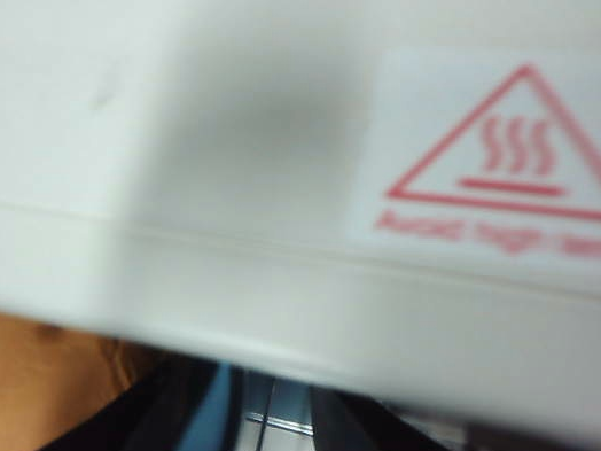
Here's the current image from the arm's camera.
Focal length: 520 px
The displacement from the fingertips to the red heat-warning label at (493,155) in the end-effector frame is 2.6cm to the right, 6.4cm up and 6.0cm back.
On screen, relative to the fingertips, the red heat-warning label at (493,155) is higher.
